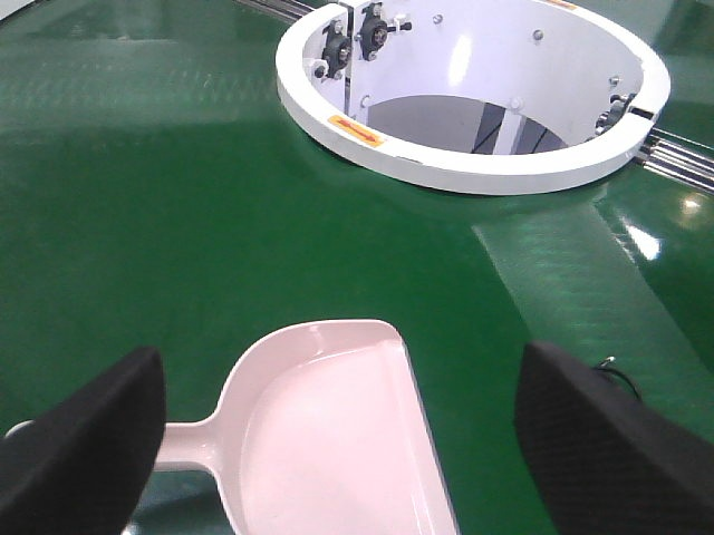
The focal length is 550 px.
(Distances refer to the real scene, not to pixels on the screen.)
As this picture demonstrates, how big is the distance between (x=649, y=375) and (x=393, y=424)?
0.243 meters

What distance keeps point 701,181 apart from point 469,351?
44.8 cm

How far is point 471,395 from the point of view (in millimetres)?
479

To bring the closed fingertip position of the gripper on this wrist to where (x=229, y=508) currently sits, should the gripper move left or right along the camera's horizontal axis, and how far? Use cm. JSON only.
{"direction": "left", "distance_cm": 7.0}

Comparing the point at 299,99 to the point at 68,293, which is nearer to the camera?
the point at 68,293

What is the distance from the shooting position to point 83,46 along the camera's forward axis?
2.977 feet

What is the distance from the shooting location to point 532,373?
0.119 m

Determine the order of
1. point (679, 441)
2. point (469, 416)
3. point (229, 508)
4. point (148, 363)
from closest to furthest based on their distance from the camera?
point (679, 441) < point (148, 363) < point (229, 508) < point (469, 416)

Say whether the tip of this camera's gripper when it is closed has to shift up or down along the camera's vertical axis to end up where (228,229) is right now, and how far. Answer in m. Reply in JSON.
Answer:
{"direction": "up", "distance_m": 0.048}

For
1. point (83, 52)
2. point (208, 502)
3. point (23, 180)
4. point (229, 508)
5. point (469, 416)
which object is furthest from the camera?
point (83, 52)

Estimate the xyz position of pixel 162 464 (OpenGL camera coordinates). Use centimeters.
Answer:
(-11.5, -14.1, -35.8)

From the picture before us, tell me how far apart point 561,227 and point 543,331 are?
0.161 m

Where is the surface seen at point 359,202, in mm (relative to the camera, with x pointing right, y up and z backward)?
(22, 51, -656)

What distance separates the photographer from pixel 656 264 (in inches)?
23.82

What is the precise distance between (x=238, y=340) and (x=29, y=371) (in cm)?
17.4

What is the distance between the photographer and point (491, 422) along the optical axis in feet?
1.515

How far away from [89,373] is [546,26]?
3.252 feet

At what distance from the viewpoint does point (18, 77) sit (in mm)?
826

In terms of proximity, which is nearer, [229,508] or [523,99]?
[229,508]

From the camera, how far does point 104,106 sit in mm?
780

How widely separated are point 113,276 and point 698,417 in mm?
552

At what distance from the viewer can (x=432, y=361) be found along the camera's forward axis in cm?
50.3

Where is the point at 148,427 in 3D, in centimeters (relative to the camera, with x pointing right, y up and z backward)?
(-3.6, -3.4, -10.5)

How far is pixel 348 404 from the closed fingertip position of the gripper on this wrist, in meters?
0.361

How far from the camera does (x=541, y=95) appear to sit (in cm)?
110.9

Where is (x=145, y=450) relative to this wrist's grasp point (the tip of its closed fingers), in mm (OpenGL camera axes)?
(-37, -8, 17)

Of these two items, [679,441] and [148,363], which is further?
[148,363]
